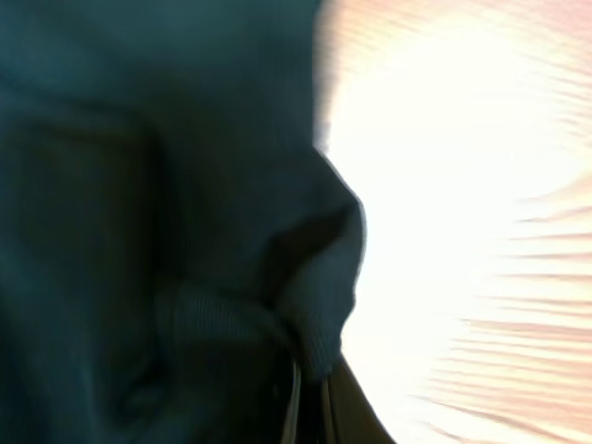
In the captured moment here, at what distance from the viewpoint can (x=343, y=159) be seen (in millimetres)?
161

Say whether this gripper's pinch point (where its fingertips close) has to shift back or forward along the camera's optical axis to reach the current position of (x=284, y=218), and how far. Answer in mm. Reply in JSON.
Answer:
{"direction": "forward", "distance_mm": 65}

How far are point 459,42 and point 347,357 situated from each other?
0.14 meters

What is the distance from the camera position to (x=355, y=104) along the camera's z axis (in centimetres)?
16.0

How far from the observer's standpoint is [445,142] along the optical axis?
162 mm

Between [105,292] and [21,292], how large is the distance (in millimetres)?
33

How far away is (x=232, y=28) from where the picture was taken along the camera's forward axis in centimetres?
15.2

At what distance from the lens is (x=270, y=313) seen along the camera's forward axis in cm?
15.9

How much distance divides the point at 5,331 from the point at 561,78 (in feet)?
0.82

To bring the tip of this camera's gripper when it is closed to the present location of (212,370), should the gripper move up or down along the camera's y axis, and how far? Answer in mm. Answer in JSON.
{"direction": "down", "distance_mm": 25}

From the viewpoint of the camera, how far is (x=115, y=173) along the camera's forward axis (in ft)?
0.52

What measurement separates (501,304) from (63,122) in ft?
0.63

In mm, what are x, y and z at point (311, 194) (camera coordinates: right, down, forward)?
(6, -11, 160)

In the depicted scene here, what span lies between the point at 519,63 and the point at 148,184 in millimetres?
159

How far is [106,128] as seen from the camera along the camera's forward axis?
0.515 ft

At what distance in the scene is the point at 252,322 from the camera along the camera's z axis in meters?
0.16

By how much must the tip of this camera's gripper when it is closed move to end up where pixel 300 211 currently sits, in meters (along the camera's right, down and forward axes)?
(-0.002, -0.038, 0.065)

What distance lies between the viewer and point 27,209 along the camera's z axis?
0.516 ft

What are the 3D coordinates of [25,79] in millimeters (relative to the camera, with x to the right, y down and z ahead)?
(-103, -54, 156)

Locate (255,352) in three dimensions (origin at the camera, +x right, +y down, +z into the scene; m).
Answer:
(-0.016, 0.051, 0.158)

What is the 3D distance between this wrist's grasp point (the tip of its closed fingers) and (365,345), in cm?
8.0

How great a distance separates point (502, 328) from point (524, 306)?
1.4 centimetres
